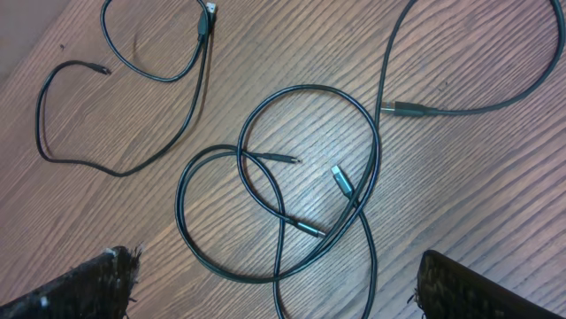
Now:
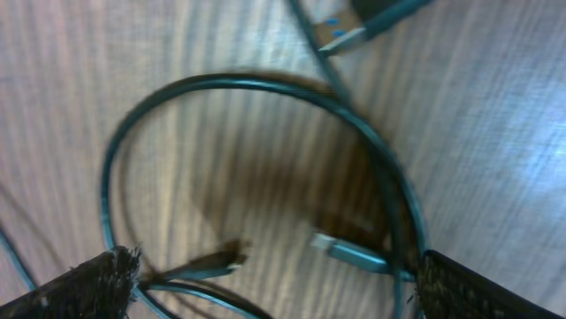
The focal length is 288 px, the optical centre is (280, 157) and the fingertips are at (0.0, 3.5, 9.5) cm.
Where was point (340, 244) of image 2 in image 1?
[341, 174]
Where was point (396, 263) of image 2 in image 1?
[354, 195]
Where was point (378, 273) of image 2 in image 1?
[345, 196]
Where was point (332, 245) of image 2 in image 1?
[338, 173]
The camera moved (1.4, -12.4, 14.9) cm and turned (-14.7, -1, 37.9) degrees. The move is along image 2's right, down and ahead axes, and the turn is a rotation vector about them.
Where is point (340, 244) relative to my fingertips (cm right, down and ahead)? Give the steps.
In image 1: (341, 174)
Lens distortion: small
Without the rotation = (341, 174) rotated by (14.7, 1, -37.9) degrees = (321, 60)
Parallax in y = 60 - 244 = -184 px
Pixels from centre = 60 - 157 = -97 px
Depth = (focal length · move down - pixels from centre · move ahead) / parallax = (288 · (-12.4) - (-97) · 14.9) / (-184) = (-3571.2 - (-1445.3)) / (-184) = -2125.9 / (-184) = 11.6 cm
Right of the camera = (x - centre x) · depth / focal length = (340 - 280) · 11.6 / 288 = 2.4 cm
Down from the camera = (y - centre y) · depth / focal length = (244 - 157) · 11.6 / 288 = 3.5 cm
From the fingertips = (right, down, depth) - fingertips = (2.4, 3.5, 11.6) - (0.0, 3.5, 9.5) = (2.4, 0.0, 2.1) cm
Between the fingers? no
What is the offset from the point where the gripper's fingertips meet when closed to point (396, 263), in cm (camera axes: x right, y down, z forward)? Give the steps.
In image 1: (354, 195)
Lens distortion: small
Without the rotation = (354, 195) rotated by (14.7, 1, -37.9) degrees = (345, 69)
Parallax in y = 69 - 263 = -194 px
Pixels from centre = 69 - 157 = -88 px
Depth = (focal length · move down - pixels from centre · move ahead) / parallax = (288 · (-12.4) - (-88) · 14.9) / (-194) = (-3571.2 - (-1311.2)) / (-194) = -2260 / (-194) = 11.6 cm
Right of the camera = (x - centre x) · depth / focal length = (396 - 280) · 11.6 / 288 = 4.7 cm
Down from the camera = (y - centre y) · depth / focal length = (263 - 157) · 11.6 / 288 = 4.3 cm
From the fingertips = (right, down, depth) - fingertips = (4.7, 4.3, 11.6) - (0.0, 3.5, 9.5) = (4.7, 0.8, 2.1) cm
Between the fingers? no
